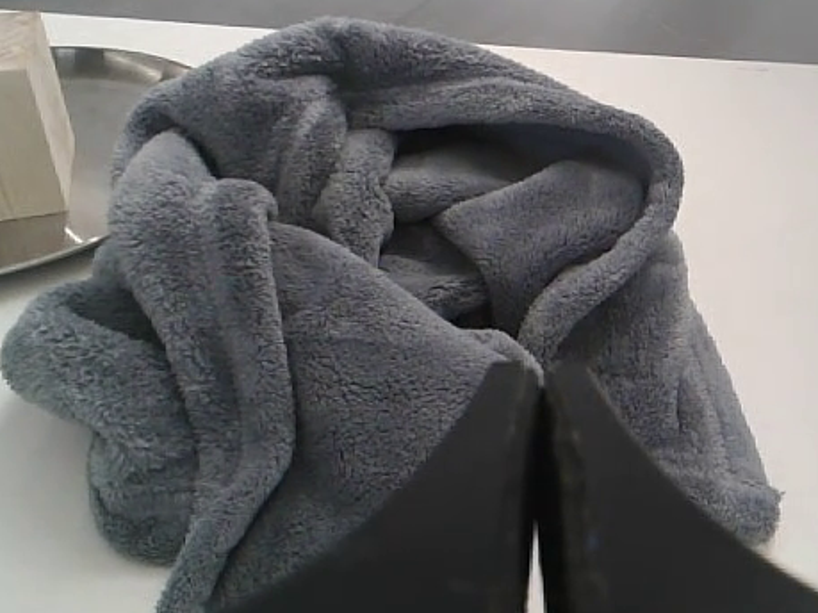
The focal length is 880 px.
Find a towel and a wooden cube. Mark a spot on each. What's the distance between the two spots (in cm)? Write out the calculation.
Towel: at (364, 212), depth ≈ 34.2 cm
Wooden cube: at (16, 136), depth ≈ 43.5 cm
Gap across the image ≈ 19.1 cm
Depth gap = 43.5 - 34.2 = 9.3 cm
Distance = √(gap across the image² + depth gap²) = √(19.1² + 9.3²) = 21.2 cm
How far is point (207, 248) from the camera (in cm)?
30.1
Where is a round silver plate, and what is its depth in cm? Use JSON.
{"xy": [104, 79], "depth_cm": 58.8}
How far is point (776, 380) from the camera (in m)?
0.390
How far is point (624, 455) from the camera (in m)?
0.090
